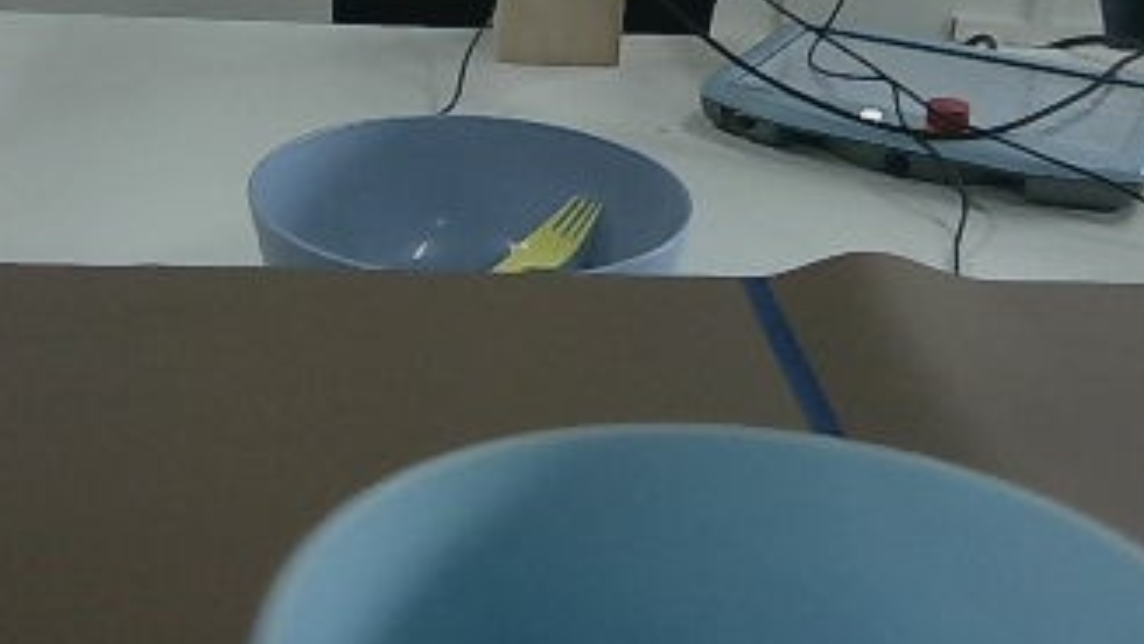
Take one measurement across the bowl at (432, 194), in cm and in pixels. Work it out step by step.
Real span ≈ 19.6 cm
Opposite edges: (250, 194), (687, 194)
Apparent span = 687 - 250 = 437 px
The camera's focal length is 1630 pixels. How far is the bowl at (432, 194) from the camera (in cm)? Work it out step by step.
Distance = focal length * real span / apparent span = 1630 * 19.6 / 437 = 73.1 cm
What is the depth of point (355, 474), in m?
0.48
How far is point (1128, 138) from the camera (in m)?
1.06
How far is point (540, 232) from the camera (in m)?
0.79
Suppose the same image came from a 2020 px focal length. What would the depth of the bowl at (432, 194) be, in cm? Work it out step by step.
Distance = focal length * real span / apparent span = 2020 * 19.6 / 437 = 90.6 cm
